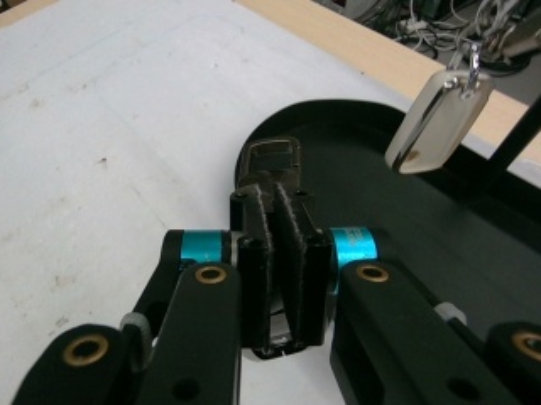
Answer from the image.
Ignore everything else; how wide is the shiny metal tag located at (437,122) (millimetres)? Best guess: 34 millimetres.
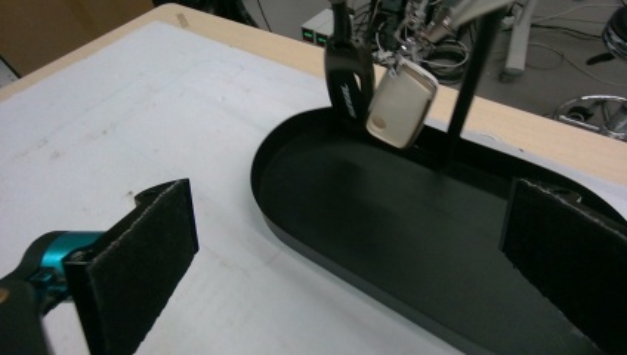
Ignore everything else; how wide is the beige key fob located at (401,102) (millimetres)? Best guess: 41 millimetres.
